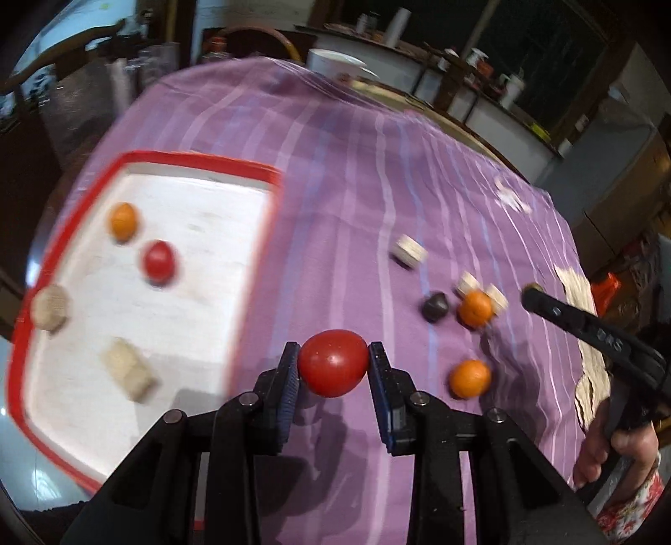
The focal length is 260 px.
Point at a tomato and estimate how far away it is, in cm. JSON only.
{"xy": [333, 363], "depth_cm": 10.2}
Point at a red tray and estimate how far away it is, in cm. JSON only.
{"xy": [201, 158], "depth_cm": 21.7}
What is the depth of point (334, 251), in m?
0.230
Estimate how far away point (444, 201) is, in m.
0.319
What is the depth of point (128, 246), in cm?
17.6
